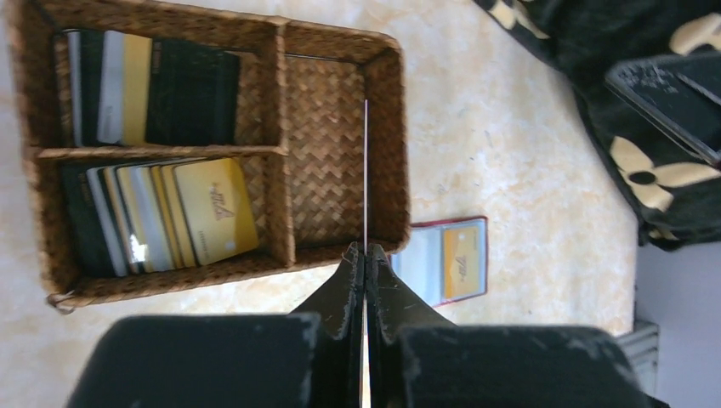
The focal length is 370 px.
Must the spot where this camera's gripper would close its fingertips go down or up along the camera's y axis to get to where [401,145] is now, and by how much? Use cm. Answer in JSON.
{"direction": "up", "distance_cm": 7.1}

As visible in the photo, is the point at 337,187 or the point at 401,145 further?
the point at 337,187

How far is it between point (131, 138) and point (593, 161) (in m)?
0.624

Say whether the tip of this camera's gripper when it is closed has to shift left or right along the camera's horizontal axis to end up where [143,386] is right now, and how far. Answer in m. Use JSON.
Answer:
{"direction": "left", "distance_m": 0.018}

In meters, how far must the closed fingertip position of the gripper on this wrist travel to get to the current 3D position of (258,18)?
0.205

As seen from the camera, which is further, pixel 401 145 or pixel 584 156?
pixel 584 156

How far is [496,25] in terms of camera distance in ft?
1.546

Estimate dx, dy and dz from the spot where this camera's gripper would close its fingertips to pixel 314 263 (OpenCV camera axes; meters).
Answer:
(-0.043, 0.030, 0.151)

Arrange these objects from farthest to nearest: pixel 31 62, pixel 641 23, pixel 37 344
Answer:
pixel 641 23
pixel 37 344
pixel 31 62

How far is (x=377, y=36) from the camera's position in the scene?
306 millimetres

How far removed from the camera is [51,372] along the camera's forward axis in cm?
27.9

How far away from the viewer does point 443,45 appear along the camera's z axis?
435 millimetres

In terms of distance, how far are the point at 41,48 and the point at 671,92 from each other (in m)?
0.404

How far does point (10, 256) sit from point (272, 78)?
0.758ft

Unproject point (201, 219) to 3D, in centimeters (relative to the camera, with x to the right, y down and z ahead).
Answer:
(-13.9, 1.3, 30.8)

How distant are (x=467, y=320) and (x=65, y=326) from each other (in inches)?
16.46

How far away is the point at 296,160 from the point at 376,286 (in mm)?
278

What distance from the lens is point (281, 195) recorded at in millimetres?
292

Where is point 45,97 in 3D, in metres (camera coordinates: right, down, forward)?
(-0.217, -0.072, 0.245)

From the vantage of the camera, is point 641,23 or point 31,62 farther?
point 641,23

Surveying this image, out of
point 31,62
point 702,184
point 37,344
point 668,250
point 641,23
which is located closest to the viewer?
point 31,62

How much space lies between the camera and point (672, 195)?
54.6cm

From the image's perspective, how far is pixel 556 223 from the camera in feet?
1.805

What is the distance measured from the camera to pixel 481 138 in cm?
47.1

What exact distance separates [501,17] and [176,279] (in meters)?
0.468

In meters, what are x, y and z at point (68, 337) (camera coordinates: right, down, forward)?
(-0.232, 0.104, 0.283)

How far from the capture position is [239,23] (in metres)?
0.268
